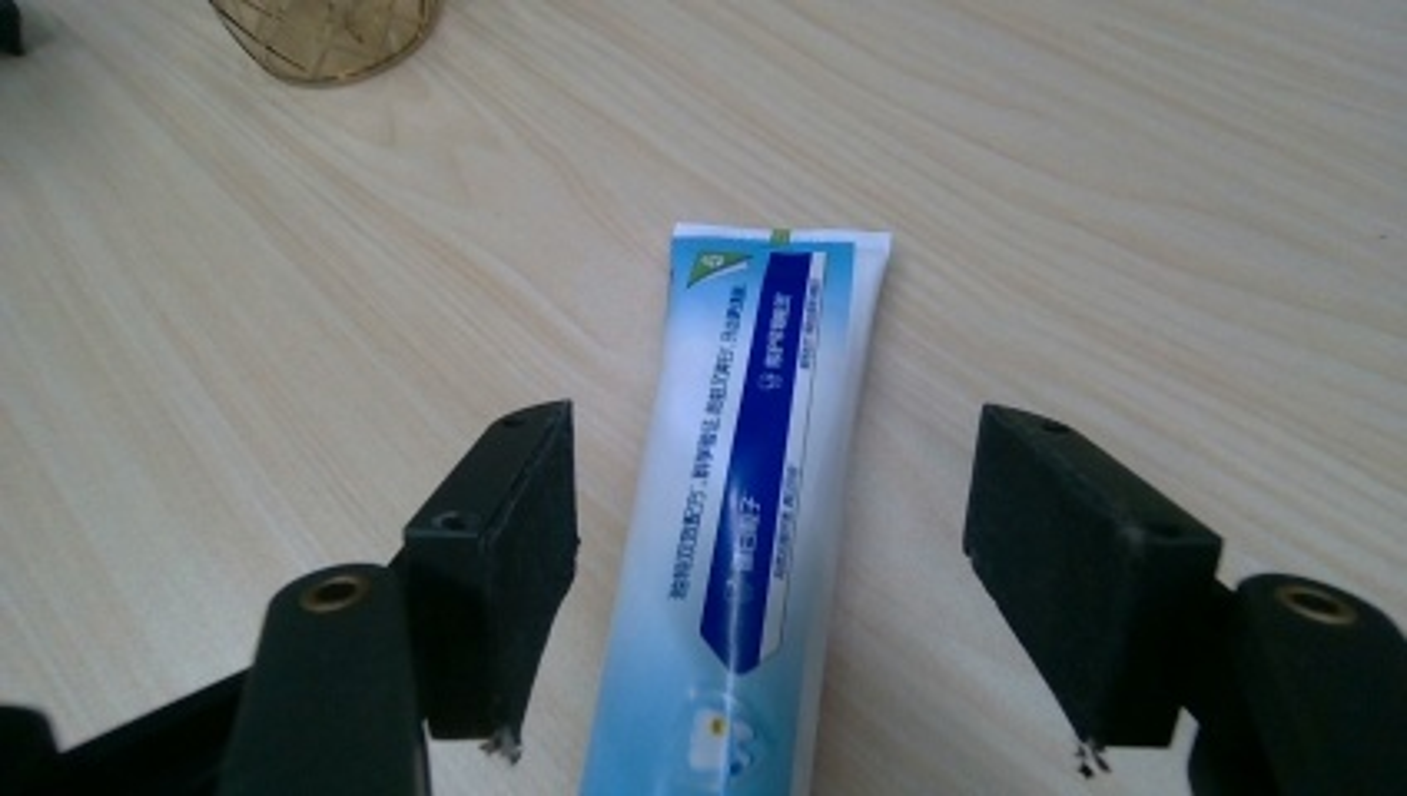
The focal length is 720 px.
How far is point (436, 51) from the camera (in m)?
0.256
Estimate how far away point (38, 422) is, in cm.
19.5
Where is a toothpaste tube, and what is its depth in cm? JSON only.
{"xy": [715, 655], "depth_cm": 13.4}
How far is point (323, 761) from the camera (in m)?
0.048
